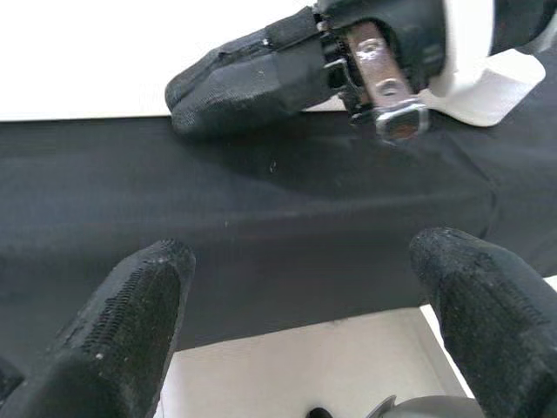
depth reading for the spot at [433, 56] = 4.8in
lens-to-spot at [427, 282] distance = 3.5in
camera depth of the spot at [511, 205] = 8.5in
